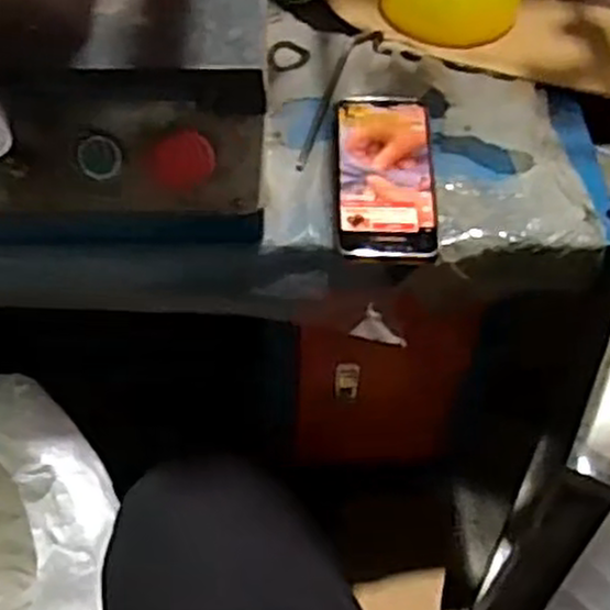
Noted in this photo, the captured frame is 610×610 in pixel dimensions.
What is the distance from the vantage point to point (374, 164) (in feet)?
2.155

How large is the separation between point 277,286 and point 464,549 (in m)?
0.593

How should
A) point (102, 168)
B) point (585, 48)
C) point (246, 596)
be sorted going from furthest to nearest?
point (585, 48)
point (102, 168)
point (246, 596)

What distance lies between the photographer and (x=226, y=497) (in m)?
0.463

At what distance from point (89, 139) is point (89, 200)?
0.143 feet

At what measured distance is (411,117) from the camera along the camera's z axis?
681 mm

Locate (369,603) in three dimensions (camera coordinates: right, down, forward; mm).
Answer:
(77, 359, 994)

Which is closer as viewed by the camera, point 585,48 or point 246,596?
point 246,596

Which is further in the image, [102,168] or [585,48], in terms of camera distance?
[585,48]

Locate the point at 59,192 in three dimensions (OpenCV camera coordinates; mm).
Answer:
(-174, -80, 581)

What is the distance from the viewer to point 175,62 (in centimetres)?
49.8

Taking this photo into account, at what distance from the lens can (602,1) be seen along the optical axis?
79.4cm

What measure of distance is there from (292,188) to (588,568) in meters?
0.346

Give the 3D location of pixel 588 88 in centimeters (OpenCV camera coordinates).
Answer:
(24.4, -18.7, 71.9)

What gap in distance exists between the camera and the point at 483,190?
2.161 ft

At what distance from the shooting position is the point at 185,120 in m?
0.583

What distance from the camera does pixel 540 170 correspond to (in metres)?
0.670

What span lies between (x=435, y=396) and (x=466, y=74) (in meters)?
0.358

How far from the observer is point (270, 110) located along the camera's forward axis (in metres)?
0.703

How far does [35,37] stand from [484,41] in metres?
0.412

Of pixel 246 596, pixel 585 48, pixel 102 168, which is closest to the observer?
pixel 246 596

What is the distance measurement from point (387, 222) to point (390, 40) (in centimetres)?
21.9
